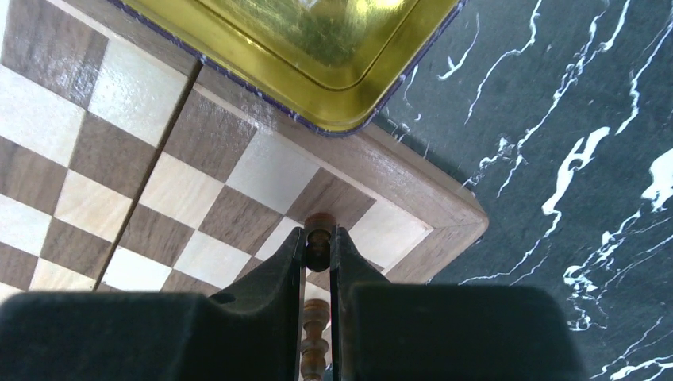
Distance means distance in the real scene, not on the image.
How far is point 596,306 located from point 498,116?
0.169 meters

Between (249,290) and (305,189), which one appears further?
(305,189)

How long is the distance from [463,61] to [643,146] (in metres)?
0.105

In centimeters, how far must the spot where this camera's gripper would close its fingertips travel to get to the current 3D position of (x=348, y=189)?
2.4

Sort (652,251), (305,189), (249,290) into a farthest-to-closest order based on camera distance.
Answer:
1. (652,251)
2. (305,189)
3. (249,290)

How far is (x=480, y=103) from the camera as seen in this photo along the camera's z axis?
156 millimetres

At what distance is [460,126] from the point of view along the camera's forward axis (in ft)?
0.531

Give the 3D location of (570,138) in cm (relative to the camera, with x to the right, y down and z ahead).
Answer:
(11.3, -2.7, 16.6)

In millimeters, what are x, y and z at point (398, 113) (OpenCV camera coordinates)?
(28, -37, 158)

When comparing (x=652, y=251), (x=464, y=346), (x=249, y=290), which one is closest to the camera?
(x=464, y=346)

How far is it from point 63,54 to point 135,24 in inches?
1.17

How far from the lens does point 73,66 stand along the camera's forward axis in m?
0.121

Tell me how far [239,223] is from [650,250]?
239mm

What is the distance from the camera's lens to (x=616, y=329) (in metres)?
0.246

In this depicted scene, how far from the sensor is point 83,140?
0.137m

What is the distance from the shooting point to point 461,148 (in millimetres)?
168

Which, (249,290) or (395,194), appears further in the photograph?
(395,194)

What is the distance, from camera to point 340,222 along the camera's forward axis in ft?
0.526

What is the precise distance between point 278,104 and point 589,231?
0.196m

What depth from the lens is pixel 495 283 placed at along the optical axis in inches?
8.82

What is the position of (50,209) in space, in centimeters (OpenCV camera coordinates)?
(-13.0, 0.7, 15.4)

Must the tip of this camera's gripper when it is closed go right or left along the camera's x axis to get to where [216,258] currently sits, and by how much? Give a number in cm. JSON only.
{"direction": "left", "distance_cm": 5.3}

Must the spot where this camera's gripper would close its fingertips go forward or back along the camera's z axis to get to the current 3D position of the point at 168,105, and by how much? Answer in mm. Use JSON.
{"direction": "back", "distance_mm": 20}

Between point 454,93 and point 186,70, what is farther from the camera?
point 454,93

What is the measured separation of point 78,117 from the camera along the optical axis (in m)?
0.131

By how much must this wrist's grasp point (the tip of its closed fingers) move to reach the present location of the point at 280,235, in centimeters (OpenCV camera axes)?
(-1.9, 0.2, 1.4)

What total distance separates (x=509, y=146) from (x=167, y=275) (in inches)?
7.25
